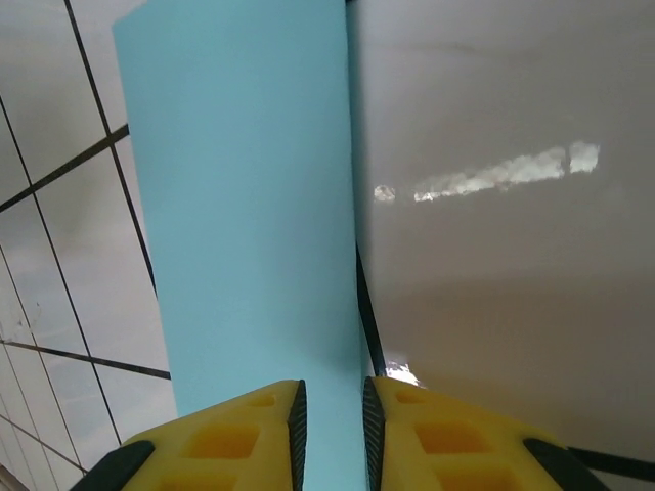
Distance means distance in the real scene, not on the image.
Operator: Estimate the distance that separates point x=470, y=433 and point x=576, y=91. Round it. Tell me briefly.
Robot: Approximately 6 cm.
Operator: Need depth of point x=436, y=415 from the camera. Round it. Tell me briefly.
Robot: About 7 cm.
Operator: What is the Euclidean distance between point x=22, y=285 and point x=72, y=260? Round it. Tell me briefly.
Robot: My estimate is 11 cm.
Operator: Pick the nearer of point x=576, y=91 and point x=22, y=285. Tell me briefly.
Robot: I'd say point x=576, y=91.
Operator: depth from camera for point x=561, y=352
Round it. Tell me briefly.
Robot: Looks like 8 cm.
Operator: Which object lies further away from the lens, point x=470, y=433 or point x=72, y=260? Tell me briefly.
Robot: Point x=72, y=260 is the farther one.
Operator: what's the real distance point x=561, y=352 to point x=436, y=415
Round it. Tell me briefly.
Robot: Estimated: 3 cm.
